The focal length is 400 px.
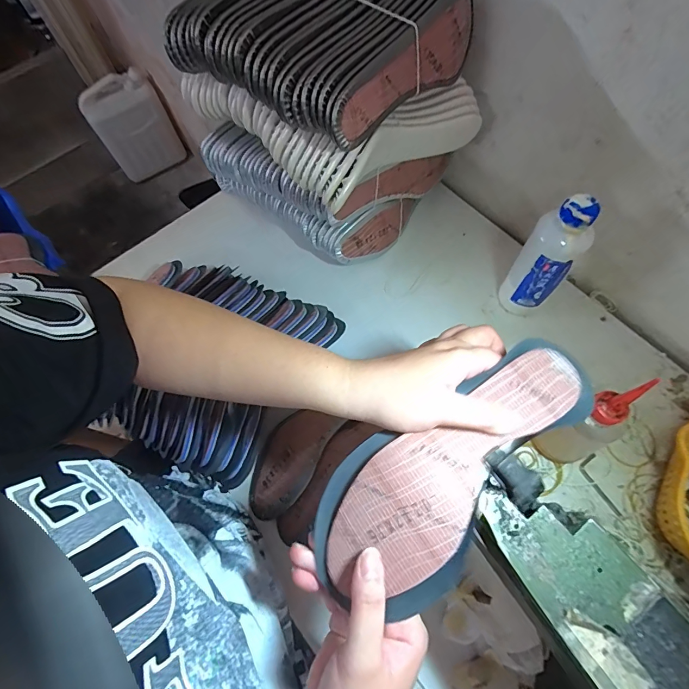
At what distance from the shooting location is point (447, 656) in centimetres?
38.2

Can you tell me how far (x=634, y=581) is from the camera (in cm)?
25.0

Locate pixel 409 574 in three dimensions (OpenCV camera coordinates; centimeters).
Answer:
(4.2, 14.9, 25.8)

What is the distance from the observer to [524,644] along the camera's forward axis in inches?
14.98

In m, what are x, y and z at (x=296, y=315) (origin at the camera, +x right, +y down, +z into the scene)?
(-0.059, -0.036, 0.497)

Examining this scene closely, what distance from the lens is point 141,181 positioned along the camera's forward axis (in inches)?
64.02

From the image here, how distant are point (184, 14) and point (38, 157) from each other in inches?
58.86

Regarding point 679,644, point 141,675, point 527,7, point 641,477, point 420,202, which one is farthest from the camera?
point 420,202

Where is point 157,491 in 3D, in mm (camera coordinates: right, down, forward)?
(-158, 124, 336)

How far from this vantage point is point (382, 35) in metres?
0.335

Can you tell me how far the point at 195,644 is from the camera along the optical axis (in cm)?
23.0

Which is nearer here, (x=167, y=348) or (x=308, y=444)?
(x=167, y=348)

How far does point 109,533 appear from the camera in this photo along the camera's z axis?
20.2 centimetres

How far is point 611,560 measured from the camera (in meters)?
0.255

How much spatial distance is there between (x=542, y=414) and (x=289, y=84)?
1.084 feet

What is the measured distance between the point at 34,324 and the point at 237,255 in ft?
1.137

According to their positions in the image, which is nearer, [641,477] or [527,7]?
[527,7]

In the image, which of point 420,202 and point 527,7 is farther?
point 420,202

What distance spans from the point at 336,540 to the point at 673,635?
0.208 meters

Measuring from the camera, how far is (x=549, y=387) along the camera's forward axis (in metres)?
0.297

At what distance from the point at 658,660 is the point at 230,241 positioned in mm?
599

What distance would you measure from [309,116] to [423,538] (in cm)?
34.3

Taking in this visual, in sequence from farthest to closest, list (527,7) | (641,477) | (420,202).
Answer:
1. (420,202)
2. (641,477)
3. (527,7)
